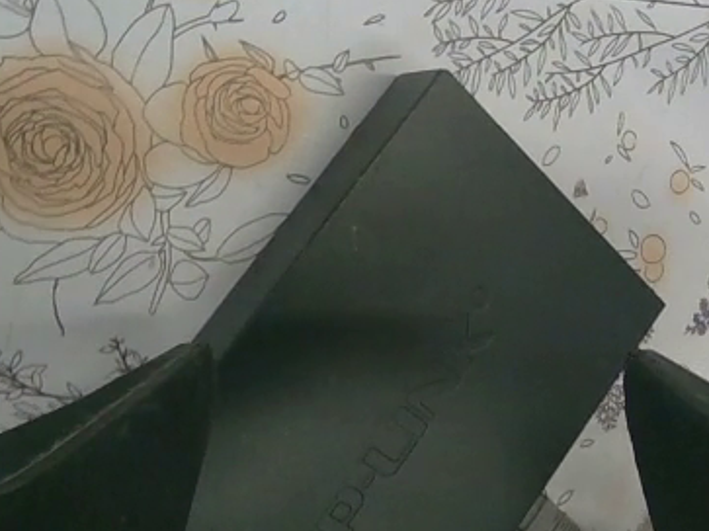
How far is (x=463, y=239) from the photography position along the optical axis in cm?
18.7

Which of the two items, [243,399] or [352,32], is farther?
[352,32]

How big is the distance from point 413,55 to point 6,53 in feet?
0.314

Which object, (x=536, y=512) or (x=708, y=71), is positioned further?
(x=708, y=71)

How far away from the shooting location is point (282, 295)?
0.172 meters

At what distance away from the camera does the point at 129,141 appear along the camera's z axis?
0.589 feet

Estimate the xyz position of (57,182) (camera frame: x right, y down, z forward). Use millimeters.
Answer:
(-65, -18, 175)

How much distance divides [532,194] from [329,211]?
0.177 ft

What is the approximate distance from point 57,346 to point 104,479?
8.5 cm

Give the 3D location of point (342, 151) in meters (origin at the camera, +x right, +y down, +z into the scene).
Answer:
(-0.003, -0.029, 0.196)

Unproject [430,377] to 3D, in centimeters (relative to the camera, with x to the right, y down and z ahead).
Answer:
(1.9, 2.8, 18.9)

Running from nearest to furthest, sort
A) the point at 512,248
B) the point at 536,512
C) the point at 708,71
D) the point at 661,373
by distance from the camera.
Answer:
1. the point at 661,373
2. the point at 512,248
3. the point at 536,512
4. the point at 708,71

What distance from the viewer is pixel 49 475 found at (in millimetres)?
88

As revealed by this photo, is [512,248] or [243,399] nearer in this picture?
[243,399]

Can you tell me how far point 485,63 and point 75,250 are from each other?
117mm

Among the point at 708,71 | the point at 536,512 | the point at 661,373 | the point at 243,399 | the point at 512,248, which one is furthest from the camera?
the point at 708,71

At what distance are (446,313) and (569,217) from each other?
0.043 m

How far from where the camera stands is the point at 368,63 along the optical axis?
0.198 metres

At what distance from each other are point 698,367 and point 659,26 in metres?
0.118

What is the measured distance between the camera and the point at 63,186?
0.176 m

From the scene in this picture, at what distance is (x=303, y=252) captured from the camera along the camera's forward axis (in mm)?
172

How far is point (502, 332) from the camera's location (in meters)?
0.196

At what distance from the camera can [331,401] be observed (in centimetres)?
18.0
